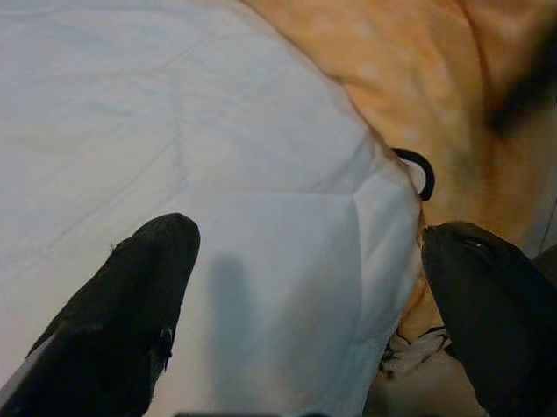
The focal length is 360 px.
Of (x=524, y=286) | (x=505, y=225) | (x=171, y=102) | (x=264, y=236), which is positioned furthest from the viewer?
(x=505, y=225)

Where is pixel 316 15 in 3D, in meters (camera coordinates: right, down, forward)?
(0.023, -0.115, 0.214)

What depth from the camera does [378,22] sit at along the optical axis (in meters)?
0.212

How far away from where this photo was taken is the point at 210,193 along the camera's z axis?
0.603 feet

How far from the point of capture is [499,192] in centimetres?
24.4

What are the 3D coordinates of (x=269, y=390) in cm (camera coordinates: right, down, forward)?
(-0.4, 8.1, 16.1)

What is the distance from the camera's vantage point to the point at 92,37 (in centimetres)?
23.9

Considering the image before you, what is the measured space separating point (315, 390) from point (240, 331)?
1.96 inches

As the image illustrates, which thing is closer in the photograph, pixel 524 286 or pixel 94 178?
pixel 524 286

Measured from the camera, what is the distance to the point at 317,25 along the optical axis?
8.58 inches

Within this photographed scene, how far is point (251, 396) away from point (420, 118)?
177mm

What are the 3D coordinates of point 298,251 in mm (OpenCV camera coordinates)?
(10, 22, 181)

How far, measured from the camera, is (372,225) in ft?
0.672

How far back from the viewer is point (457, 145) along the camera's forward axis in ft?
0.734

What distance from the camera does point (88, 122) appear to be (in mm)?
205

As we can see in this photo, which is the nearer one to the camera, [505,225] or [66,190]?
[66,190]

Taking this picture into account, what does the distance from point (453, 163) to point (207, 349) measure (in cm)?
18.0

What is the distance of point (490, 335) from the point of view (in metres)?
0.072

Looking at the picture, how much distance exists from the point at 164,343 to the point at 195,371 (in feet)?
0.278

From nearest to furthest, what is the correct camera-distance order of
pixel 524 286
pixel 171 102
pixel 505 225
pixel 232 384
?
pixel 524 286, pixel 232 384, pixel 171 102, pixel 505 225

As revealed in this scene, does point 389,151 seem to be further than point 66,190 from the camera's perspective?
Yes

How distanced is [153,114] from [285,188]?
0.288 ft

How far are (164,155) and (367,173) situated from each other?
114mm
